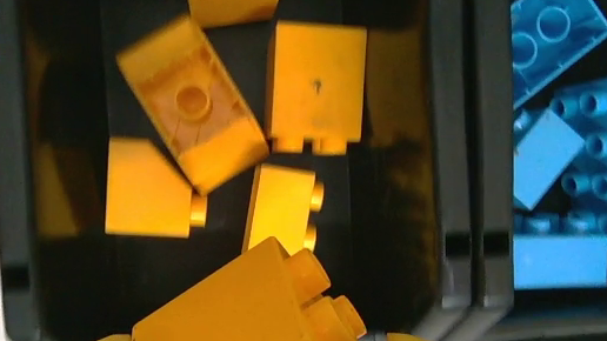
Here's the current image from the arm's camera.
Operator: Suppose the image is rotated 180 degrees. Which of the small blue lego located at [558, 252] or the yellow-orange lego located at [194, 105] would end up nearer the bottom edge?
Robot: The yellow-orange lego.
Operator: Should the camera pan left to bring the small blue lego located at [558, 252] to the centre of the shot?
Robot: No.
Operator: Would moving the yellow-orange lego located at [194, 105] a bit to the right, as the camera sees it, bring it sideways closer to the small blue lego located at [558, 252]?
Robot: Yes.
